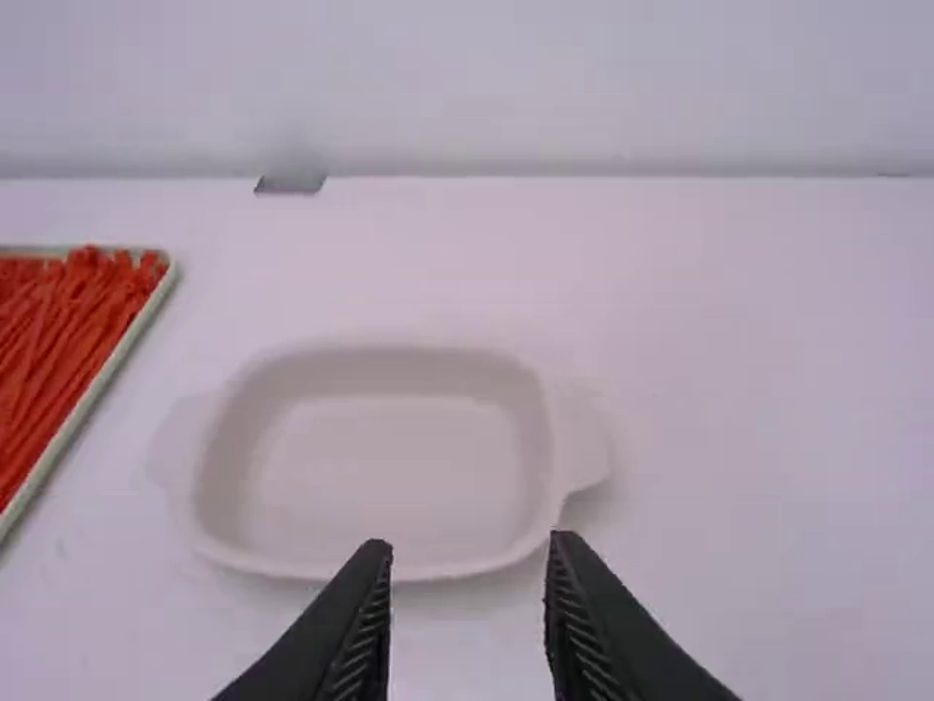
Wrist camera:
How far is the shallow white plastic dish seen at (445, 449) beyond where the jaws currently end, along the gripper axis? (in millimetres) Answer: 209
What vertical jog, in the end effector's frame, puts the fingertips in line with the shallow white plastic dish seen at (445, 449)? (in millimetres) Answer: down 122
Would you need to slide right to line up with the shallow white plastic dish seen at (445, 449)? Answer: No.
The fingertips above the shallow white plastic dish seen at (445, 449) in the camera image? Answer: No.
